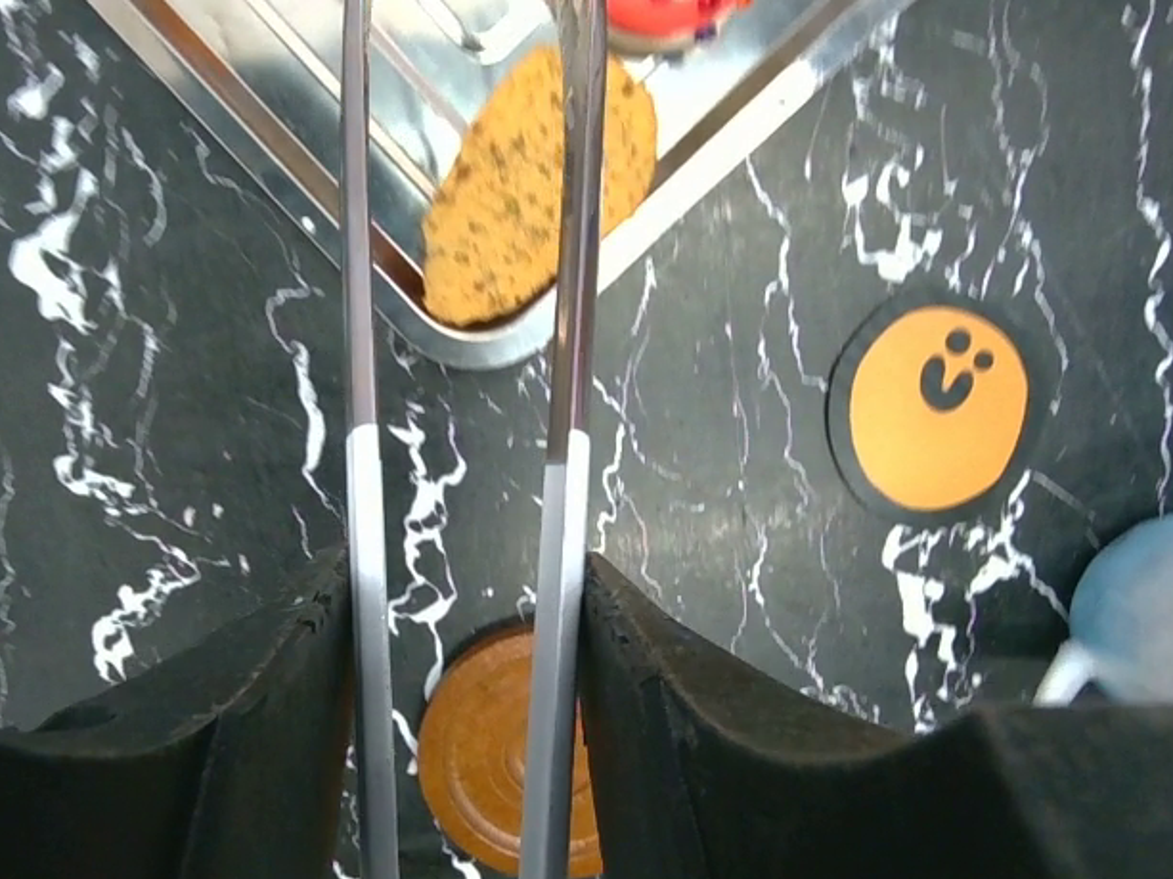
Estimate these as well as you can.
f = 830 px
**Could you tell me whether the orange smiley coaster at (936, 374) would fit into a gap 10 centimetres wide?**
Yes

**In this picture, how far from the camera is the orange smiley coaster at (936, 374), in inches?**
12.0 inches, roughly.

